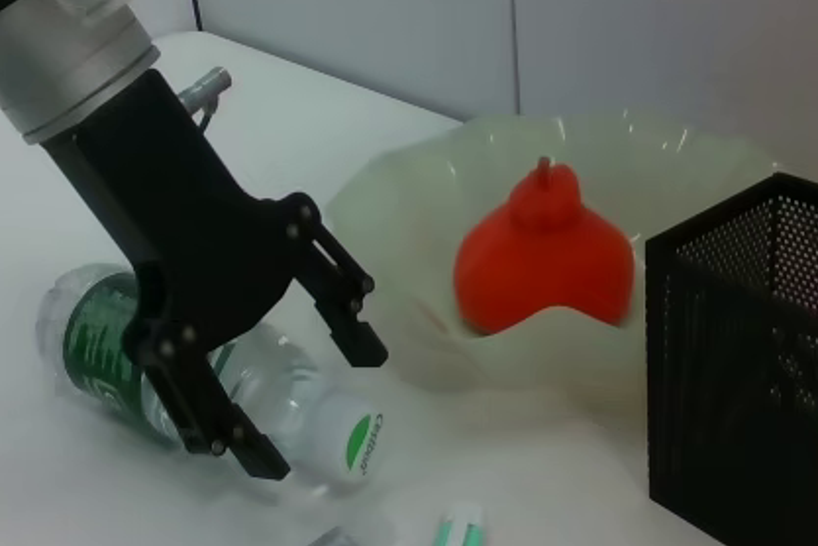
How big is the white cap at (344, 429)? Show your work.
Physical span ≈ 3.3 cm
Endpoints: (333, 482), (352, 396)
Apparent span = sqrt((352 - 333)^2 + (482 - 396)^2) = 88 px
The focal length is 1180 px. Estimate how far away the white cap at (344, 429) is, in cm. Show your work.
Depth = focal length * physical span / apparent span = 1180 * 3.3 / 88 = 44.2 cm
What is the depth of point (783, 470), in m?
0.383
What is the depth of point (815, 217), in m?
0.421
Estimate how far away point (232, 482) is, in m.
0.483
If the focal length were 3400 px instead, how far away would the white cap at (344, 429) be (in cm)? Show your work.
Depth = focal length * physical span / apparent span = 3400 * 3.3 / 88 = 127.5 cm
